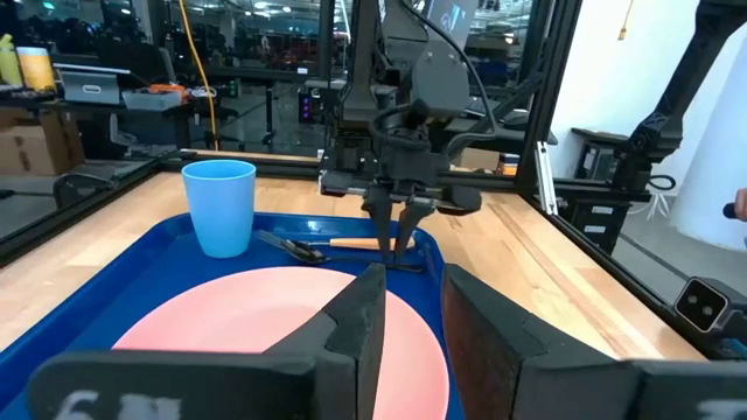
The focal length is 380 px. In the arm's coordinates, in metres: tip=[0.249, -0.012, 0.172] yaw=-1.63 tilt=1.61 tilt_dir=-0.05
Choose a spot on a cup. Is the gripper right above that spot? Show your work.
Cup: at (218, 180)
Spot straight below the gripper: below the image
Gap right in the image ≈ -0.179 m
Gap up in the image ≈ 0.300 m
Image right, in the arm's axes = (cos(yaw), sin(yaw)) = (cos(-1.63), sin(-1.63)) = (-0.059, -0.998)
Image up, in the arm's axes = (-sin(yaw), cos(yaw)) = (0.998, -0.059)
Move = gap right * image right + gap up * image up = -0.179 * (-0.059, -0.998) + 0.300 * (0.998, -0.059) = (0.310, 0.161) m
Goal = tip + move = (0.249, -0.012) + (0.310, 0.161) = (0.559, 0.149) m
Distance to move = sqrt(0.310^2 + 0.161^2) = 0.349 m
Lined up (within 0.02 m)? 0.349 >= 0.02, so no
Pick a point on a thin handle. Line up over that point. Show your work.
Thin handle: at (343, 243)
Spot straight below the gripper: below the image
Gap right in the image ≈ -0.043 m
Gap up in the image ≈ 0.366 m
Image right, in the arm's axes = (cos(yaw), sin(yaw)) = (cos(-1.63), sin(-1.63)) = (-0.059, -0.998)
Image up, in the arm's axes = (-sin(yaw), cos(yaw)) = (0.998, -0.059)
Move = gap right * image right + gap up * image up = -0.043 * (-0.059, -0.998) + 0.366 * (0.998, -0.059) = (0.368, 0.021) m
Goal = tip + move = (0.249, -0.012) + (0.368, 0.021) = (0.617, 0.009) m
Distance to move = sqrt(0.368^2 + 0.021^2) = 0.369 m
Lined up already (within 0.02 m)? 0.369 >= 0.02, so no
